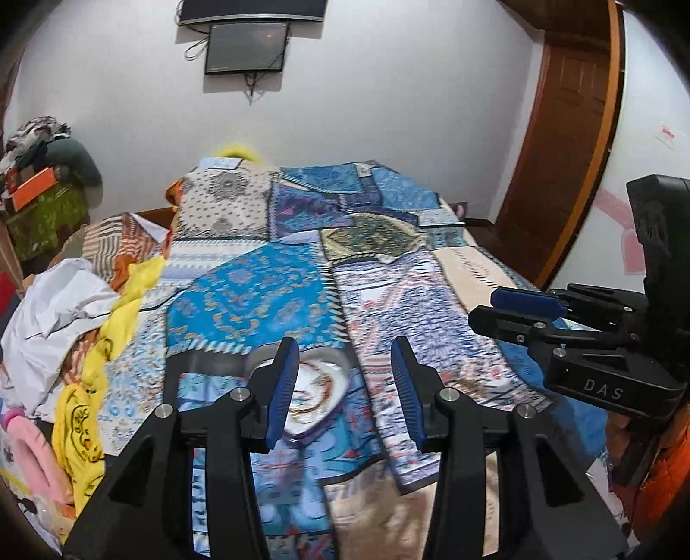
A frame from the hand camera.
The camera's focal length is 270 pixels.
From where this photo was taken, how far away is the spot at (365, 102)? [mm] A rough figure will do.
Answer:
Approx. 1272 millimeters
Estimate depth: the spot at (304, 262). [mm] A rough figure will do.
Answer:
Approx. 429 millimeters
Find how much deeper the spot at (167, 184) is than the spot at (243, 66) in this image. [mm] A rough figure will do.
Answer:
Approx. 294 millimeters
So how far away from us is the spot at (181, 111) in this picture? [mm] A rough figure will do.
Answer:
Approx. 977 millimeters
